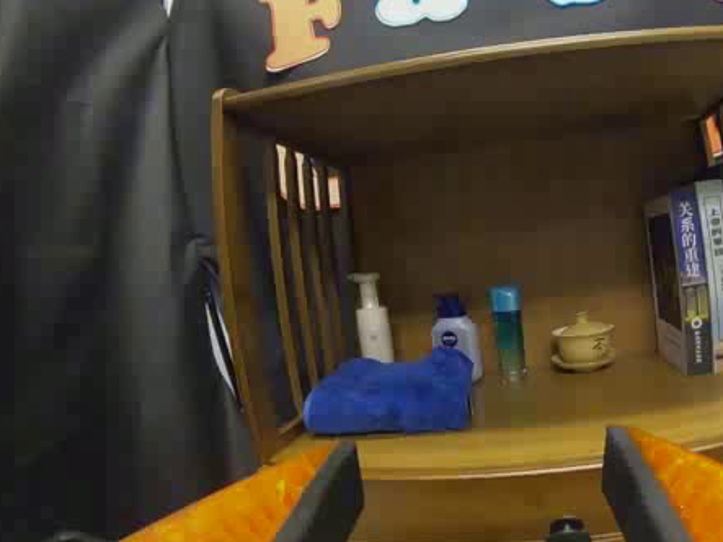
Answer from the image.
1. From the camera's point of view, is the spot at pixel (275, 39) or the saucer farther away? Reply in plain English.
Of the pair the saucer and the spot at pixel (275, 39), the one farther out is the spot at pixel (275, 39).
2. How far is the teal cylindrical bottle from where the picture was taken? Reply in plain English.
The camera sees the teal cylindrical bottle at a depth of 0.720 m.
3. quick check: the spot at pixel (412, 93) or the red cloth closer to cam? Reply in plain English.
I don't see the red cloth anywhere in the frame.
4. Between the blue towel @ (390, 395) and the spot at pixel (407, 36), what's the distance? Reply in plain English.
The distance separating the blue towel @ (390, 395) and the spot at pixel (407, 36) is roughly 1.200 m.
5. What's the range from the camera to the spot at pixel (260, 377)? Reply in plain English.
The camera is separated from the spot at pixel (260, 377) by 0.502 m.
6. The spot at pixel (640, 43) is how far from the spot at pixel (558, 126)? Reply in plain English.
The distance separating the spot at pixel (558, 126) and the spot at pixel (640, 43) is roughly 0.284 m.
